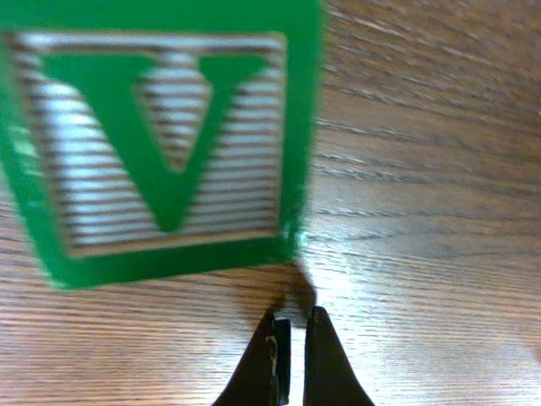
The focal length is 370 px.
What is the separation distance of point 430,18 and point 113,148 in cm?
6.1

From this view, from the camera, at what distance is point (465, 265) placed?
0.102 m

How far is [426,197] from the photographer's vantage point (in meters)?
0.086

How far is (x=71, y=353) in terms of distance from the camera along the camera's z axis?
0.285 feet

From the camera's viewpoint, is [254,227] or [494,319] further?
[494,319]

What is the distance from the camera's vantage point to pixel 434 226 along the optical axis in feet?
0.301

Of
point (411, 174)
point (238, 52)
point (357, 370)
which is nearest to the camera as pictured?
point (238, 52)

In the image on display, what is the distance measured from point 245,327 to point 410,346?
58 mm

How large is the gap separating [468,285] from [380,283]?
0.031 m

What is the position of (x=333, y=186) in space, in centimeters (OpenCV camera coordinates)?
(1.4, -0.4, 7.9)

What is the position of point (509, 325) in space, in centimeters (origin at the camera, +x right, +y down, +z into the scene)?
(8.3, 4.2, 12.3)

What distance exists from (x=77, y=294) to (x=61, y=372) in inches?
1.00

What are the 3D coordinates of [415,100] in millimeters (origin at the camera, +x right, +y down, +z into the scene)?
(29, -21, 73)

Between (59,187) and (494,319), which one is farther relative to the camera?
(494,319)

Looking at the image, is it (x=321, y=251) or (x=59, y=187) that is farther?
(x=321, y=251)

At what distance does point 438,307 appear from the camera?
10.9cm

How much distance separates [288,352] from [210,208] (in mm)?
49

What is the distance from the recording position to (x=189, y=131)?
6.2cm

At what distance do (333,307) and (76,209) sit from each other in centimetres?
6.7

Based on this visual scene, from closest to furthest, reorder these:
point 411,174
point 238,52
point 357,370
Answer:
1. point 238,52
2. point 411,174
3. point 357,370

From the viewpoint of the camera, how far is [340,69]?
2.64 inches

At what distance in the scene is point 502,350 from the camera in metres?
0.130

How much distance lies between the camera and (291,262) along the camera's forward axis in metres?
0.087
